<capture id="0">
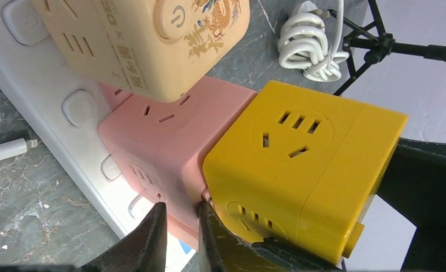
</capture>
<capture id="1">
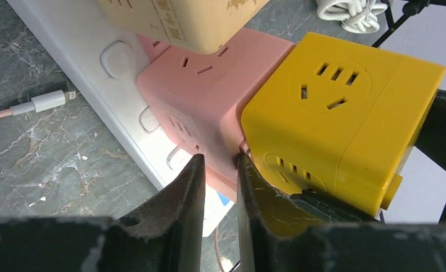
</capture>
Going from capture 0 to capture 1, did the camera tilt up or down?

down

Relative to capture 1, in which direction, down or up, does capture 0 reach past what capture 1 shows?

up

